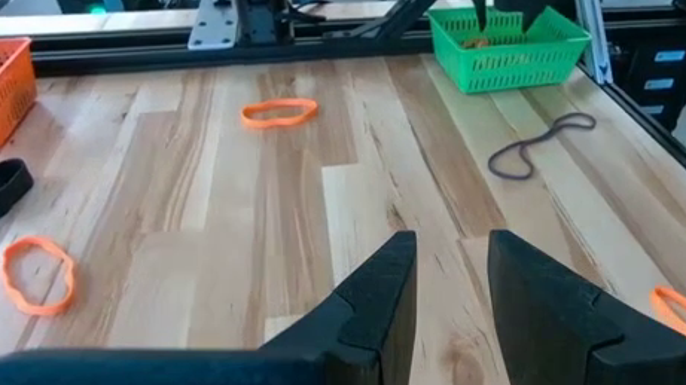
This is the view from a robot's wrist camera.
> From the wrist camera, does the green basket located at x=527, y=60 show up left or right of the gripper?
Should be right.
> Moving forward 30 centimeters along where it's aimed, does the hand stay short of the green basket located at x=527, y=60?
yes
